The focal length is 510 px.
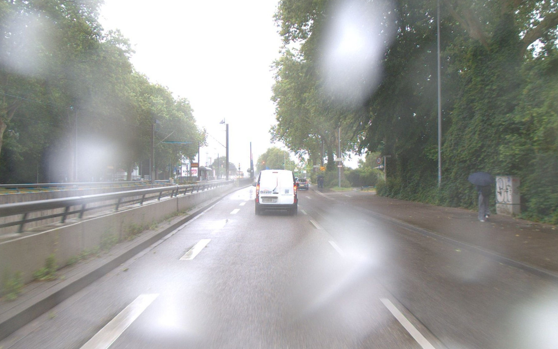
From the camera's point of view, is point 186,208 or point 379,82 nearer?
point 186,208

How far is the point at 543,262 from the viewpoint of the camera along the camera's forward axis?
8.88 metres

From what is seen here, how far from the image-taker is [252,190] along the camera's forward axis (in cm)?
1963

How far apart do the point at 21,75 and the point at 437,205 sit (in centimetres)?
3748

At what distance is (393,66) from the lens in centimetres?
2870

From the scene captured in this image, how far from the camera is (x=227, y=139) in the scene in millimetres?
54184

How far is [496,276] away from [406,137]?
853 inches

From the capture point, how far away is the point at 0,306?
17.9ft

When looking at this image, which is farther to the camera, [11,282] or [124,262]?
[124,262]

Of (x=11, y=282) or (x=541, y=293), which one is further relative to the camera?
(x=541, y=293)

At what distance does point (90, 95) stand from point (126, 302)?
49538 mm

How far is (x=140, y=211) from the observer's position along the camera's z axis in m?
12.6

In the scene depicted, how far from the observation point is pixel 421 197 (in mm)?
29143

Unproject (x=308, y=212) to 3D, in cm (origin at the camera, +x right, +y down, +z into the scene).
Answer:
(125, 156, 2165)

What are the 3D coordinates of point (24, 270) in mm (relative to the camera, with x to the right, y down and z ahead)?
(-3104, 1118, 6214)

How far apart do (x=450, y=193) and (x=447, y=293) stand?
18.1 meters

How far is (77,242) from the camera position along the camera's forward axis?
26.5 feet

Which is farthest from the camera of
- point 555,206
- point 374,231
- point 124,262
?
point 555,206

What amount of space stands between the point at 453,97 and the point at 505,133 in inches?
288

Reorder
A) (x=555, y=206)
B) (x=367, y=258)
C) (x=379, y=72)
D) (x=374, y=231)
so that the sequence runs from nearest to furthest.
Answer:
(x=367, y=258), (x=374, y=231), (x=555, y=206), (x=379, y=72)

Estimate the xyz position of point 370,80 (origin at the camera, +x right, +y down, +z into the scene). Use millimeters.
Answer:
(5089, -4980, 28153)

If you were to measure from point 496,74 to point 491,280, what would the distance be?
14598 millimetres

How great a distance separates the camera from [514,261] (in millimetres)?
9465
